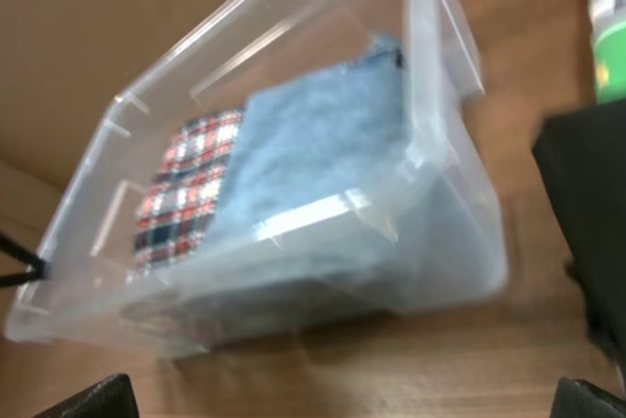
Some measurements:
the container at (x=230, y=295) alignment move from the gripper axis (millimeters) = left 74, then down 64
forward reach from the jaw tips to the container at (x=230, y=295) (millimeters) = 143
